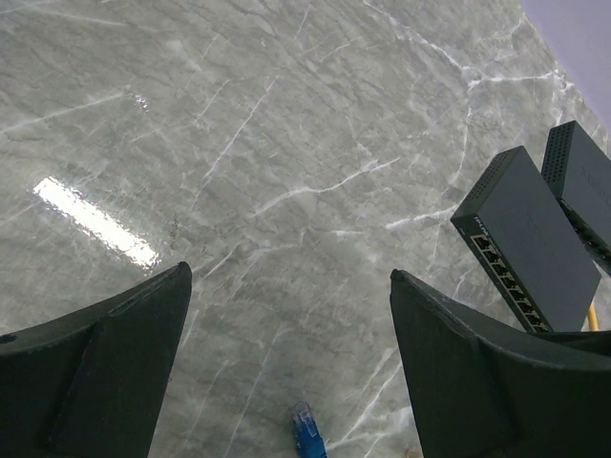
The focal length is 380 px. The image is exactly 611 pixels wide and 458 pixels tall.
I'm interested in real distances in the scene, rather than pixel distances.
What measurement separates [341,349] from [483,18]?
355mm

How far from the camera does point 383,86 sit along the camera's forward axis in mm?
289

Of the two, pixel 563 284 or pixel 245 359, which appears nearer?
pixel 245 359

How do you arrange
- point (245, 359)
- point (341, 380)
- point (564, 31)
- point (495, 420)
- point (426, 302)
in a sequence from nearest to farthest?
point (495, 420) → point (426, 302) → point (245, 359) → point (341, 380) → point (564, 31)

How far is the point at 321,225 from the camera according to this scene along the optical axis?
0.243 meters

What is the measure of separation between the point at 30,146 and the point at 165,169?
0.061 meters

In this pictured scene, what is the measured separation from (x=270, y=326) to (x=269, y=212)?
0.068m

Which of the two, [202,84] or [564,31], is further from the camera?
[564,31]

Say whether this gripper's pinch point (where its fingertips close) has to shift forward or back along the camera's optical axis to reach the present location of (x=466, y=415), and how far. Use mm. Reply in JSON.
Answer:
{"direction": "back", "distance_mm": 68}

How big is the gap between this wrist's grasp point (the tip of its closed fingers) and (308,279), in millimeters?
85

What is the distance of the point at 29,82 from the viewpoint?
0.176 metres

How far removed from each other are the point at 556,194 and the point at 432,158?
0.480ft

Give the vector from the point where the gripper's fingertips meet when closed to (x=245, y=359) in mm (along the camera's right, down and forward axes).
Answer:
(-26, 53, 57)

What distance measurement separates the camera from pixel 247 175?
0.223 metres

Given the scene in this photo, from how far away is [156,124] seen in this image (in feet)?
0.661

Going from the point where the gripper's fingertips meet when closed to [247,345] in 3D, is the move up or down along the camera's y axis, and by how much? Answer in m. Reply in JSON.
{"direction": "down", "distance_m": 0.046}

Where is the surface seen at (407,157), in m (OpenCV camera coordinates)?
(0.080, -0.057, 0.290)

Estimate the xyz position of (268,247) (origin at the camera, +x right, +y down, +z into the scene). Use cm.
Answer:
(-2.1, 1.0, 22.3)

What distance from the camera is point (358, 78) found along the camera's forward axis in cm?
27.8

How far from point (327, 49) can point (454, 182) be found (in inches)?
5.87

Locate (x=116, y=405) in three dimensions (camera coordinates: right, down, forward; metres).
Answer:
(-0.047, 0.044, 0.093)

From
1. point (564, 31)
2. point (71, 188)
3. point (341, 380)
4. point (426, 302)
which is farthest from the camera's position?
point (564, 31)

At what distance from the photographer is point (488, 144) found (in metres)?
0.344

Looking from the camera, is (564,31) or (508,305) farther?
(564,31)

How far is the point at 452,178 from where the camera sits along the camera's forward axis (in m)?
0.312

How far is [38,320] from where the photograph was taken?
164mm

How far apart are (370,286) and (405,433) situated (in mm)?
102
